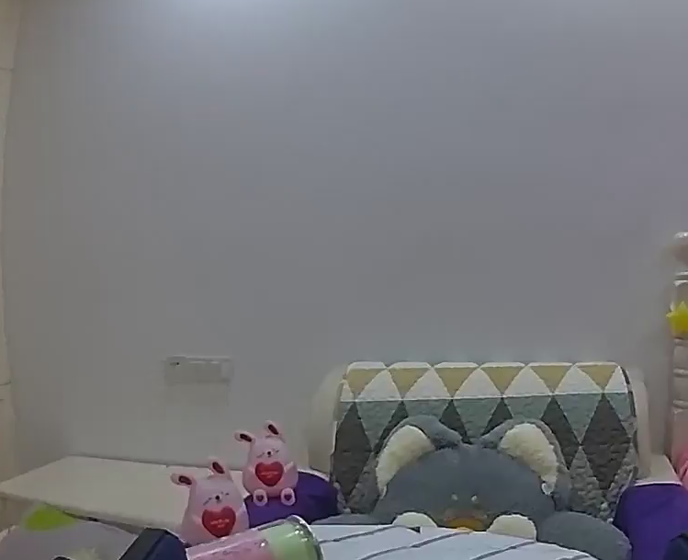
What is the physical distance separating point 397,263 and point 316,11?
753 millimetres

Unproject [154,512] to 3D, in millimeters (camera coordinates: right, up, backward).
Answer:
(-476, -541, -1246)

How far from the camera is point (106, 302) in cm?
171.2

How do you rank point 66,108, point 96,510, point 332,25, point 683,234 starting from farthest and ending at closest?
point 66,108
point 332,25
point 96,510
point 683,234

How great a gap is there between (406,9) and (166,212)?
2.864ft

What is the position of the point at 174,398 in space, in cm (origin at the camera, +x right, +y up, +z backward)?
(-51.1, -33.7, -162.3)

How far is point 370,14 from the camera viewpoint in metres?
1.411

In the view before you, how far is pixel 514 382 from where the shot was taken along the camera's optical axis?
46.30 inches

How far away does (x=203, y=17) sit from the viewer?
1603mm

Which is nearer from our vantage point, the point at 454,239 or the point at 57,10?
the point at 454,239

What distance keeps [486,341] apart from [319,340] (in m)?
0.425

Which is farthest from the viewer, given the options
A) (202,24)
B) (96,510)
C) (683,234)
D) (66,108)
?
(66,108)

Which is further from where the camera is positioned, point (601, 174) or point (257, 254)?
point (257, 254)

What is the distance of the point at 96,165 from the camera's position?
5.670ft

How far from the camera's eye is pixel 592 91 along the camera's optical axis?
3.980 ft

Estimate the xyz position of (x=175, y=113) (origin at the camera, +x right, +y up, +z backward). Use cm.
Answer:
(-51.2, 51.1, -162.0)

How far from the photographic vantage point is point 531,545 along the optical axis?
0.500 m

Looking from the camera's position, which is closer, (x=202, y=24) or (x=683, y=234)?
(x=683, y=234)

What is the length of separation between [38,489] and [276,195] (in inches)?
43.05

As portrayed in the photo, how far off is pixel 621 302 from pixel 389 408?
1.917 ft

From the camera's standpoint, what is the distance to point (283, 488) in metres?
1.049

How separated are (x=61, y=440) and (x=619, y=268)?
1.862 metres

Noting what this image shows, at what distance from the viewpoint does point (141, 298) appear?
5.445 ft
